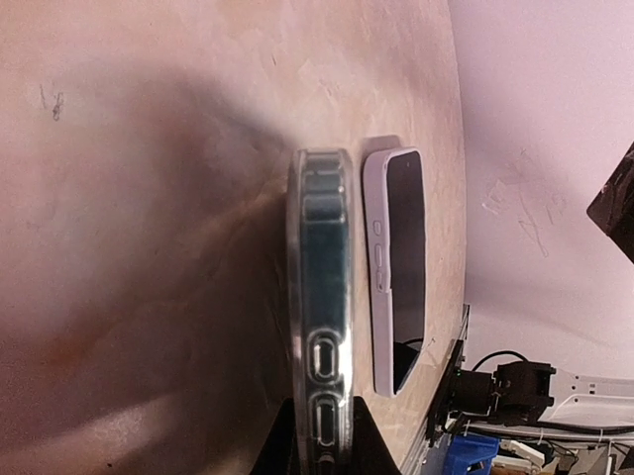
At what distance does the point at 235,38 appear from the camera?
9.1 centimetres

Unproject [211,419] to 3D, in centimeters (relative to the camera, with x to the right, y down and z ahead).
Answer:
(-3.1, 5.3, 8.9)

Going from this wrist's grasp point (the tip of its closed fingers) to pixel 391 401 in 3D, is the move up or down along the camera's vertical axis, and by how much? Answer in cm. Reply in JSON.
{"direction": "down", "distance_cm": 7.2}

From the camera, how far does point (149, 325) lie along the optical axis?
7.3 cm

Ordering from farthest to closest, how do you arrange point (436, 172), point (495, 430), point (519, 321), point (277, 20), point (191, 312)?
1. point (495, 430)
2. point (519, 321)
3. point (436, 172)
4. point (277, 20)
5. point (191, 312)

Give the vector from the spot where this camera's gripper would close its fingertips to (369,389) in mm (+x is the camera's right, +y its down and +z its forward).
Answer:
(29, 39, 100)

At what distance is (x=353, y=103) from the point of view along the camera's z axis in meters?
0.158

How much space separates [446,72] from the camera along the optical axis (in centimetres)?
38.4

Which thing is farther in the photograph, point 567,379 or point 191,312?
point 567,379

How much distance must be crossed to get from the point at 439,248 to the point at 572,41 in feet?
1.566

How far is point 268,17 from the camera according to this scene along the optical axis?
0.335 ft

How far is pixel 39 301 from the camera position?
5.0 cm

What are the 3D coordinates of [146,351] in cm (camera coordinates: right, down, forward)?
(-4.0, 2.7, 7.2)

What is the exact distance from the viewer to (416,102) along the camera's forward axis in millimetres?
258

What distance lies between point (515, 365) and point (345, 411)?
45.9 cm

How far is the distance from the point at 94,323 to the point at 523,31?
68.9 cm

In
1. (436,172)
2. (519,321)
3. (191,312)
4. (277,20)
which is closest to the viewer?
(191,312)

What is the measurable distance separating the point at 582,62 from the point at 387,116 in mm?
519

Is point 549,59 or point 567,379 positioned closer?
point 567,379

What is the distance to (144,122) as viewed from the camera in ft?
0.227

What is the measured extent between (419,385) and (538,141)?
18.00 inches

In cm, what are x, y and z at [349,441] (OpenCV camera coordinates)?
(0.6, 4.1, 6.2)

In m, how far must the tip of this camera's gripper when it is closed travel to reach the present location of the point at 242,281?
0.045

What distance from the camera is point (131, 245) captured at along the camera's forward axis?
0.069 m

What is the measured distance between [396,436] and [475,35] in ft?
2.064

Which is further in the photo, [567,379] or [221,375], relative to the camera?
[567,379]

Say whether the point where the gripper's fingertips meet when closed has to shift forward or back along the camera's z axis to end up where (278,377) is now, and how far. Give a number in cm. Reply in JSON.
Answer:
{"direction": "forward", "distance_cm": 2.4}
